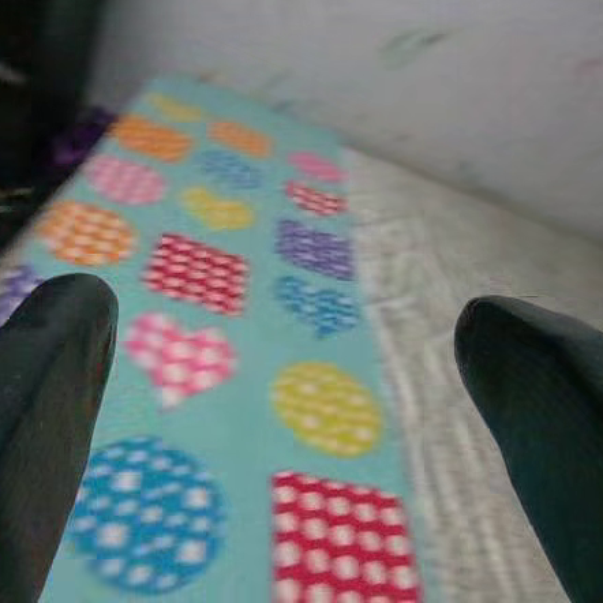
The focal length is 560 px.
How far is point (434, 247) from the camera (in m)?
1.09
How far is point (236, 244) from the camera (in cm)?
83.4
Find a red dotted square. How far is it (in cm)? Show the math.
Position in the image: (187, 269)
Endpoints: (152, 258), (245, 290)
Size in the image = sqrt((245 - 152)^2 + (290 - 258)^2) = 98 px
Actual size: about 13.1 cm
Depth = focal length * actual size / size in the image = 560 * 13.1 / 98 = 74.9 cm
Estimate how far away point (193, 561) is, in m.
0.43
